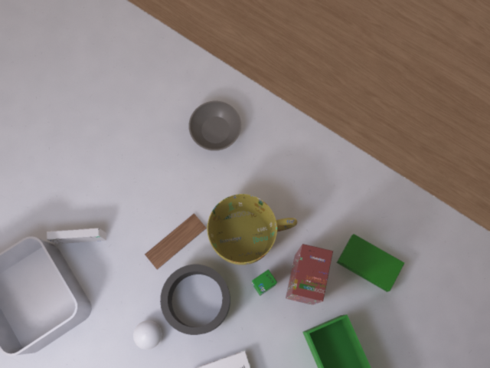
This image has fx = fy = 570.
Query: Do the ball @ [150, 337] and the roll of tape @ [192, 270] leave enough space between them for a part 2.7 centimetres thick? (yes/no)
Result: no
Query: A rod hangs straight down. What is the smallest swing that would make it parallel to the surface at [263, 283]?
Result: ~90 degrees
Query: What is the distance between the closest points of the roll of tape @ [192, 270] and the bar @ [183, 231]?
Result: ~2.6 centimetres
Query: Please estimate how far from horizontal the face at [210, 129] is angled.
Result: ~0 degrees
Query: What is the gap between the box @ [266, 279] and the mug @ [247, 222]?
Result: ~1.7 centimetres
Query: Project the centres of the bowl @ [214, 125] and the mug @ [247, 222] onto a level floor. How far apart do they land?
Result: ~17.5 centimetres
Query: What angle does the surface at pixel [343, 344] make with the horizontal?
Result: ~0 degrees
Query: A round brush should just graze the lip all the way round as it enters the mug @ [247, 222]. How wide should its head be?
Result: ~9.4 centimetres
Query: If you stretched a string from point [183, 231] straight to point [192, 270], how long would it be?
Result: ~7.9 centimetres
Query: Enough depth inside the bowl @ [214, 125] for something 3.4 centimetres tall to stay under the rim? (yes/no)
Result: no
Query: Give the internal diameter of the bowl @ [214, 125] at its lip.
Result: ~7.7 centimetres
